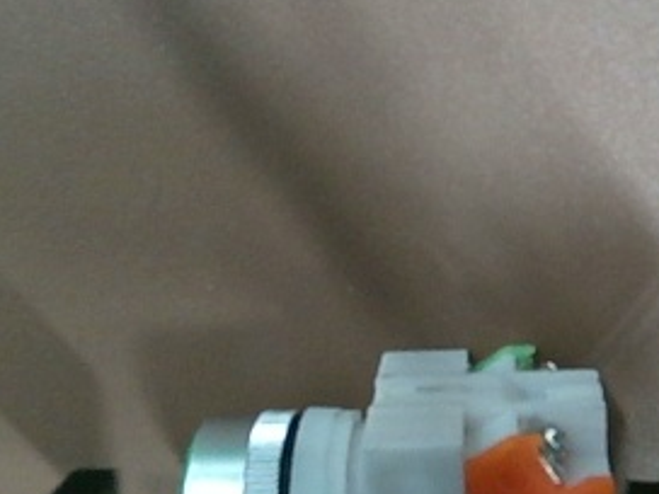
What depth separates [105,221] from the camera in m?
0.15

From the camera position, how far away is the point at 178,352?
0.513 feet

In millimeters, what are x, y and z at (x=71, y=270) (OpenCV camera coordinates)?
(-41, 3, 155)

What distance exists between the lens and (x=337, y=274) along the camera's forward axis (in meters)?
0.15

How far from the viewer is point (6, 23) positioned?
5.64 inches

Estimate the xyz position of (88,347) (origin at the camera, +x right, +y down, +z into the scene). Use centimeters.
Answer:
(-3.9, 1.6, 15.9)

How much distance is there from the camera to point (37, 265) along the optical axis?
0.15 m

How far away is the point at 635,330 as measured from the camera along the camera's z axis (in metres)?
0.14

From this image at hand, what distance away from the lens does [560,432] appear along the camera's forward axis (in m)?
0.13

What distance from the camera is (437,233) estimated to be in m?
0.14

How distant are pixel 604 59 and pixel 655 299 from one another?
0.125ft

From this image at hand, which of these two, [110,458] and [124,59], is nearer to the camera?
[124,59]

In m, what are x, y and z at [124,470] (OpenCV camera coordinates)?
(-0.034, 0.038, 0.165)

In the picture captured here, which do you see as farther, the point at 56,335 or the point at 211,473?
the point at 56,335

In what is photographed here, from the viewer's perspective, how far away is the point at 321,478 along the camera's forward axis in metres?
0.13

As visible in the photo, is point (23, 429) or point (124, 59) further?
point (23, 429)

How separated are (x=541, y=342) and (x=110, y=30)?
0.08 m

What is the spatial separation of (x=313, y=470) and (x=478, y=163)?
0.164 ft

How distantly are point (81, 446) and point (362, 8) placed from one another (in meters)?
0.09

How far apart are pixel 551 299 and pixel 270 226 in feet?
0.15
